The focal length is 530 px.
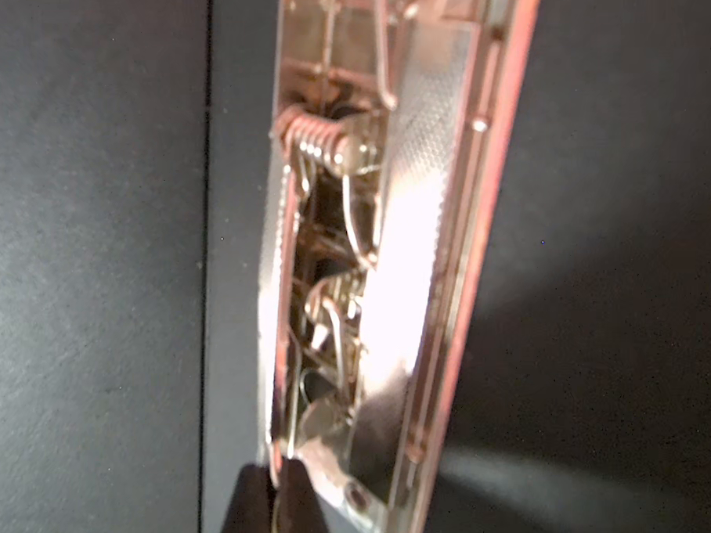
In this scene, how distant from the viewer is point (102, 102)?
90mm

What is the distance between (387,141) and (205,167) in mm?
44

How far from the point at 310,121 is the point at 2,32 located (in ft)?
0.178

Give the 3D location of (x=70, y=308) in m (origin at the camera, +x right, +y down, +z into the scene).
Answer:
(-0.059, 0.008, 0.102)

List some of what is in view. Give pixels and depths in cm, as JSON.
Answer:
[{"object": "metal clip", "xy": [398, 210], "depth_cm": 8.0}]

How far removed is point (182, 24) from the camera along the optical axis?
0.091 m

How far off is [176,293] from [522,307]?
72mm

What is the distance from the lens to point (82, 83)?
3.42 inches

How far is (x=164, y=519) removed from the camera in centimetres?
14.0

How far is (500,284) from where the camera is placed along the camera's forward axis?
7.5cm

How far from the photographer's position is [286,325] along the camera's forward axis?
97mm

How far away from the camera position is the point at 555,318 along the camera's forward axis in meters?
0.072

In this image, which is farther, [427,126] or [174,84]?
[174,84]

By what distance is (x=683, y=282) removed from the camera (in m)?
0.062

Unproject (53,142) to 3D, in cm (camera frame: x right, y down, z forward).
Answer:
(-5.6, -2.1, 8.8)

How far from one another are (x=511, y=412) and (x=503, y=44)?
46 mm
